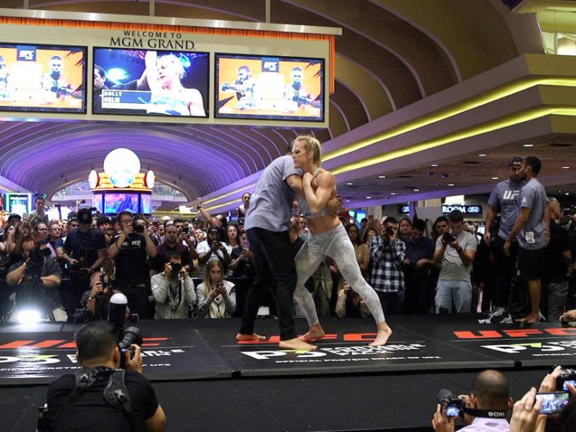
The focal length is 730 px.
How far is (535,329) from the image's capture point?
20.5 ft

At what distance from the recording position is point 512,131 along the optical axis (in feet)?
38.6

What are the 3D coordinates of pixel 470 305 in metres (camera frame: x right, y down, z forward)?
(2.04, 1.00, 8.10)

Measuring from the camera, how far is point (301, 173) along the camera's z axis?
17.0 feet

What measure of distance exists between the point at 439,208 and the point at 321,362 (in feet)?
32.2

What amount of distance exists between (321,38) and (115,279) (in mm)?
3920

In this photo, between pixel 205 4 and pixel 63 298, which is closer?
pixel 63 298

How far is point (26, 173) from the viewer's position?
38.6 meters

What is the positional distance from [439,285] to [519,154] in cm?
640

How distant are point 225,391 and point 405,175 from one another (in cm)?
1423

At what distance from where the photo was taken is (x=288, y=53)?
9.02 m

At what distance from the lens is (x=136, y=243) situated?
7.61 metres

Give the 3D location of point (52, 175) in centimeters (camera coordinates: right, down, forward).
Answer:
(-1476, -256, 4560)

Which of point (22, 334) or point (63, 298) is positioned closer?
point (22, 334)

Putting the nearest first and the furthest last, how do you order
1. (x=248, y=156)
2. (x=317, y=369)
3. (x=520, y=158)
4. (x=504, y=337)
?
1. (x=317, y=369)
2. (x=504, y=337)
3. (x=520, y=158)
4. (x=248, y=156)

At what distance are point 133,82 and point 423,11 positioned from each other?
19.2 feet

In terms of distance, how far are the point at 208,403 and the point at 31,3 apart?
10.4 metres

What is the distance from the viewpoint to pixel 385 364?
4.50m

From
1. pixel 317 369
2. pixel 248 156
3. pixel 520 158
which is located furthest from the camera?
pixel 248 156

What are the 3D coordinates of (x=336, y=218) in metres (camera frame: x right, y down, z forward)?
(0.35, 0.02, 5.17)

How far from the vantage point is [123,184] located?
26.9 meters

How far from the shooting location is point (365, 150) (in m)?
17.8

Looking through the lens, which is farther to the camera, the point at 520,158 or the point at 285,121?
the point at 285,121
